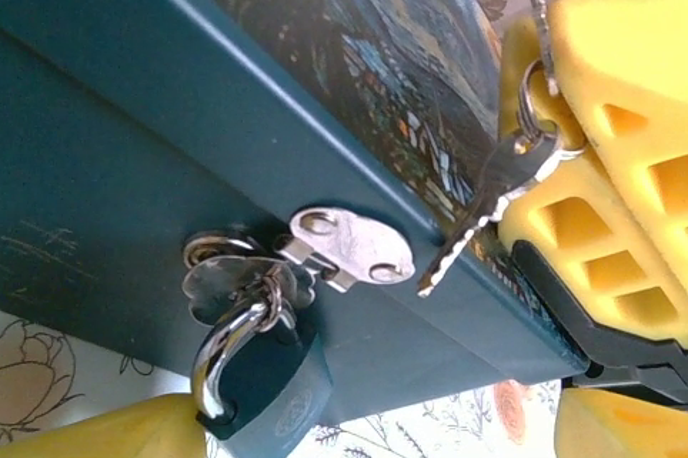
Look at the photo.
In this frame rotated by 180 degrees, is the padlock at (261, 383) to the right or left of the key at (518, 164)?
right
Which side of the frame, left or right, holds the key at (518, 164)?
right
Scanning the photo from top to bottom, do you reach the key at (518, 164) before the padlock?
yes
With y measured upward from the image's bottom edge, which of the key at (518, 164) or the padlock comes first when sorting by y descending?
the key
